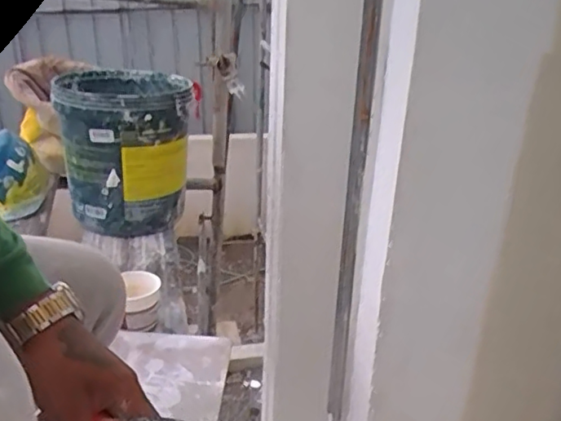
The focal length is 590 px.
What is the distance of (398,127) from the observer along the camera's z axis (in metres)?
0.85

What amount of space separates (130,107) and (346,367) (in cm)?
67.3

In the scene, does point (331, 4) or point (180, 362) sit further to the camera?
point (331, 4)

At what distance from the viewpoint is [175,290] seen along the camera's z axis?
113.5cm

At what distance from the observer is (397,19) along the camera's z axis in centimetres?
79.1

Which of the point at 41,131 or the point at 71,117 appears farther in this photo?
the point at 41,131

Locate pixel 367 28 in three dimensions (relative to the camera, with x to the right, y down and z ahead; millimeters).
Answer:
(129, -269, 873)

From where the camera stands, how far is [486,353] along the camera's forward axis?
131.6 cm

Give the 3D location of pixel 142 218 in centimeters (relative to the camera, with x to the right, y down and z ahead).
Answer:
(-31.1, 1.7, 132.3)

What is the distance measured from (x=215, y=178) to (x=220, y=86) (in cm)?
30.0

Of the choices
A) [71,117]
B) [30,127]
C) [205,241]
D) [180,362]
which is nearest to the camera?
[180,362]

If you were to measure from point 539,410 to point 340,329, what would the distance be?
737 millimetres

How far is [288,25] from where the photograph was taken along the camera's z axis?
1.53 metres

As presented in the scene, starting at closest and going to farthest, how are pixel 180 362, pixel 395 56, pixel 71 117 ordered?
1. pixel 395 56
2. pixel 180 362
3. pixel 71 117

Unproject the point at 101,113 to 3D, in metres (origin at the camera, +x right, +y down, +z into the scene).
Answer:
(-0.365, -0.197, 1.200)

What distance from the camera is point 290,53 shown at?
156.5 cm

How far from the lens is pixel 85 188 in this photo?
50.96 inches

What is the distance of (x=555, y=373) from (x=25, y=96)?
5.009 ft

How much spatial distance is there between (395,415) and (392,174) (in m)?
0.49

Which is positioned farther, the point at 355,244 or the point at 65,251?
the point at 355,244

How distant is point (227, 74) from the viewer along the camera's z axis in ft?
5.69

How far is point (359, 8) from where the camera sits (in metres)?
1.35

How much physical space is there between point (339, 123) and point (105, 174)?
0.61 metres
